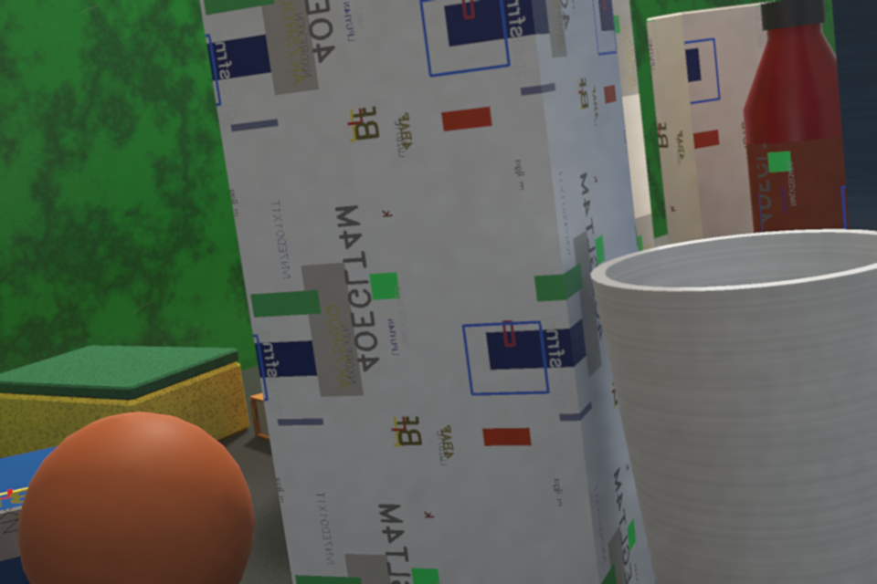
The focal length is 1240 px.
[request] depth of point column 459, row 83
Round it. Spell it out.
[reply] twenty-seven centimetres
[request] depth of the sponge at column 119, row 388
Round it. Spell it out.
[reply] fifty-three centimetres
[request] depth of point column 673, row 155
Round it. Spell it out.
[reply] seventy-two centimetres
